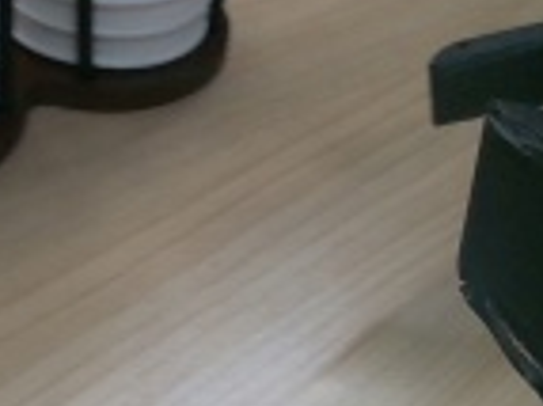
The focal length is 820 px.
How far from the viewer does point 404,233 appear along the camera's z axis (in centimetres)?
29.6

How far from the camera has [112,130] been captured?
30.7 centimetres

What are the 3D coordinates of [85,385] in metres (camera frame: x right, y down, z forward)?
(-0.052, 0.051, 0.226)

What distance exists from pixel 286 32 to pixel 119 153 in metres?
0.119

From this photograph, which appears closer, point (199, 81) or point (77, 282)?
point (77, 282)

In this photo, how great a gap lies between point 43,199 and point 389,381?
0.124 metres

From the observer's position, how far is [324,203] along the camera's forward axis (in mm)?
299

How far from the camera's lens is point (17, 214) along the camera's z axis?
26.6cm

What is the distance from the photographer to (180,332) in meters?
0.246

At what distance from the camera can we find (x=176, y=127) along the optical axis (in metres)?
0.317

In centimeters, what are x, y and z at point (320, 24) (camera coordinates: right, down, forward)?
(2.1, -8.3, 39.1)

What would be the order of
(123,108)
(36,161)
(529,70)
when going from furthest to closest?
(123,108), (36,161), (529,70)

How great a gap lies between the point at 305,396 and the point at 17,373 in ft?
0.264

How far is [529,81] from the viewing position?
244 mm

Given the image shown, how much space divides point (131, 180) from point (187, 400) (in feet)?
0.296

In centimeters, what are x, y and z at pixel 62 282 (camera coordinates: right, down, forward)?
(-6.5, 2.5, 25.0)

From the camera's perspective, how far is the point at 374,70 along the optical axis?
368mm

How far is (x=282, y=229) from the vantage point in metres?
0.286

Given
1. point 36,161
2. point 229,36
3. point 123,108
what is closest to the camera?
point 36,161

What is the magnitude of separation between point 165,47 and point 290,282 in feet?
0.358

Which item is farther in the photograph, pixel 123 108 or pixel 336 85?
pixel 336 85

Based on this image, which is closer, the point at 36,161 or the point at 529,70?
the point at 529,70

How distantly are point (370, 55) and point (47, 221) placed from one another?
0.574ft
